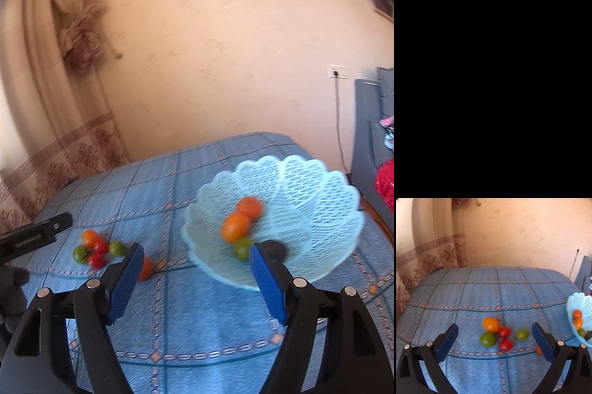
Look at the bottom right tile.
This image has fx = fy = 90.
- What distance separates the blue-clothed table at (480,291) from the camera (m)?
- 0.32 m
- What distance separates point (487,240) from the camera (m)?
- 0.88 m
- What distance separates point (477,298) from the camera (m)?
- 0.29 m
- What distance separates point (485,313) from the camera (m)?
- 0.25 m
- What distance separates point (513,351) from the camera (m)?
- 0.17 m
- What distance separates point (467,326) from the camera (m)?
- 0.22 m
